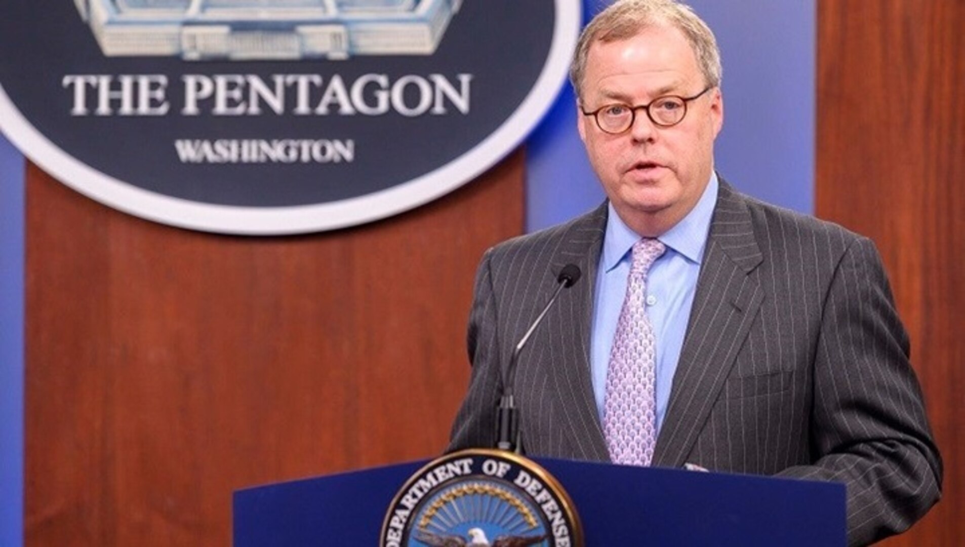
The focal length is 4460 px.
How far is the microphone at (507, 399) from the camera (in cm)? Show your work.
Opposite edges: (563, 266), (502, 450)
Real size across the view ≈ 21.1 cm
Size in pixels = sqrt((563 - 502)^2 + (450 - 266)^2) = 194 px
Depth = focal length * real size / size in pixels = 4460 * 21.1 / 194 = 485.1 cm
